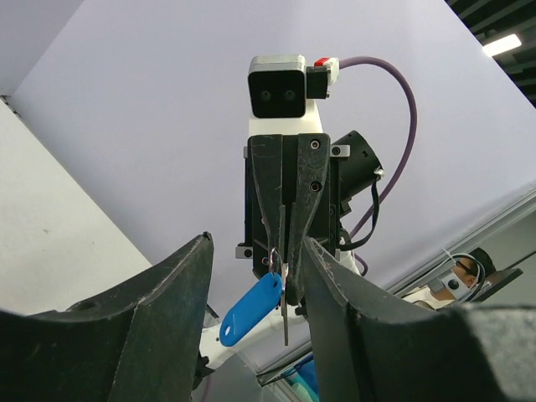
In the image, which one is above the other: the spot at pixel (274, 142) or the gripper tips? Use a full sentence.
In the image, the spot at pixel (274, 142) is above the gripper tips.

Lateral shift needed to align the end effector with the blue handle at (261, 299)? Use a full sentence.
Measured left/right from the fingertips, the blue handle at (261, 299) sits 0.003 meters right.

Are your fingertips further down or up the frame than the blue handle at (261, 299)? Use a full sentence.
In the frame, the fingertips appear further up.

